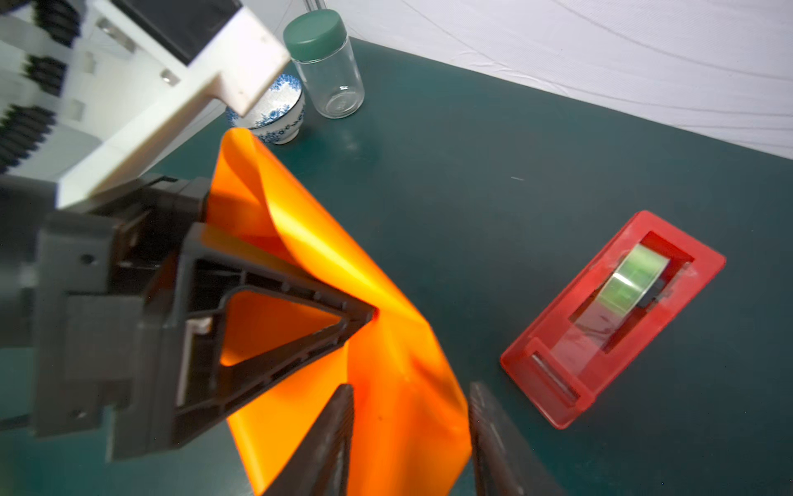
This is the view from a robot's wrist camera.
The left/right displacement of the red tape dispenser at (613, 317) relative to the tool tip is 13.9 cm right.
Along the gripper's pointing direction, the red tape dispenser at (613, 317) lies ahead of the fingertips by 8.1 cm.
